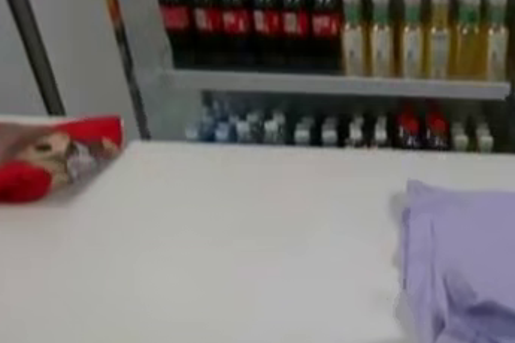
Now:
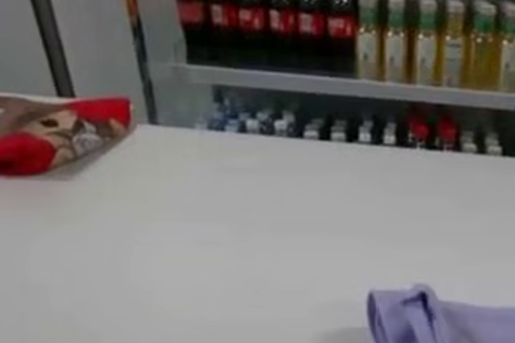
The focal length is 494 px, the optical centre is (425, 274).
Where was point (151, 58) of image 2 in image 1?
[137, 65]
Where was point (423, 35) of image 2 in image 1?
[408, 28]
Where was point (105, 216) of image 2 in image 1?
[104, 239]
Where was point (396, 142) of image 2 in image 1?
[387, 138]
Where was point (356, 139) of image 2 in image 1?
[347, 137]
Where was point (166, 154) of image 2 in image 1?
[159, 171]
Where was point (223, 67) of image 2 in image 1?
[210, 71]
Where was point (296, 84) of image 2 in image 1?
[284, 85]
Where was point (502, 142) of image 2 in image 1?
[493, 132]
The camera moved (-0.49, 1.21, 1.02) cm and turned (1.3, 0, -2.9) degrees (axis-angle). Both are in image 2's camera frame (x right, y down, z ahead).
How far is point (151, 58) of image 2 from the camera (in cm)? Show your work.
Same point in image 1: (137, 65)
Lens distortion: small
Corrected for the turn = (137, 65) rotated by (-1.3, 0, 2.9) degrees = (150, 64)
Shift in y = 64 - 58 = 6 px, too small to triangulate
Depth by eye ≈ 118.4 cm
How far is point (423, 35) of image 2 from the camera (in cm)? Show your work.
Same point in image 1: (408, 28)
Lens distortion: small
Corrected for the turn = (408, 28) rotated by (-1.3, 0, 2.9) degrees = (420, 41)
Shift in y = 41 - 35 = 6 px, too small to triangulate
Depth by eye ≈ 123.3 cm
